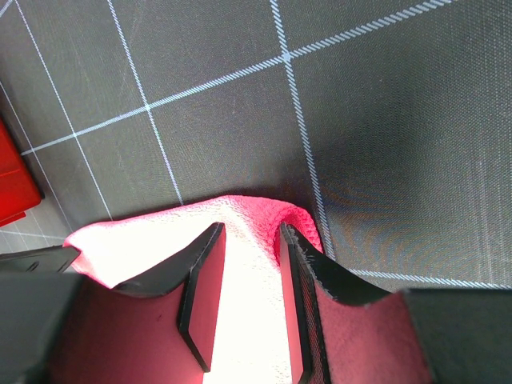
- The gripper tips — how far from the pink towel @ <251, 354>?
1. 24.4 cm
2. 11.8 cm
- 2
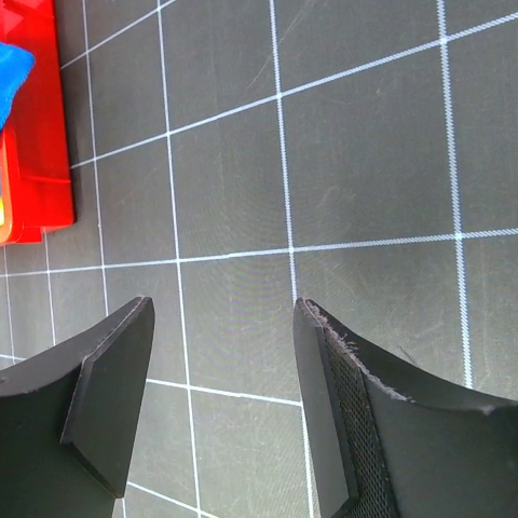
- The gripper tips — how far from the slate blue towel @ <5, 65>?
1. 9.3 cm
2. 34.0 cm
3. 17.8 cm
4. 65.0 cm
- 2
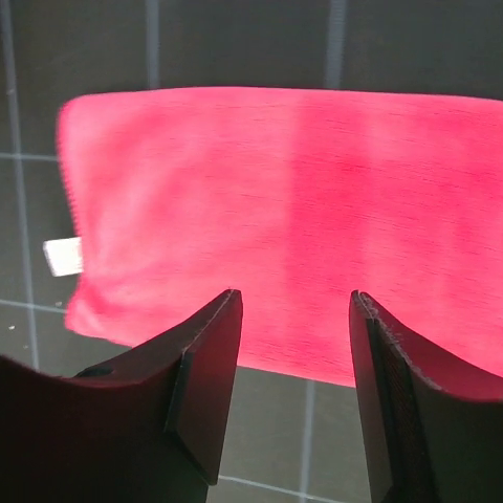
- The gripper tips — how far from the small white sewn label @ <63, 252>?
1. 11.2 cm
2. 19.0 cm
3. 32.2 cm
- 2
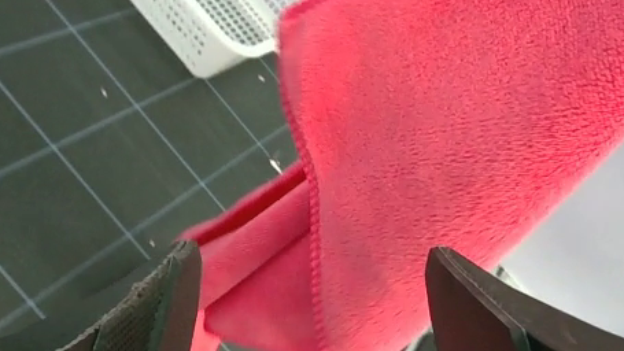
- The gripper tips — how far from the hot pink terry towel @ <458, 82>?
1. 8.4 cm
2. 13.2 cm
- 1
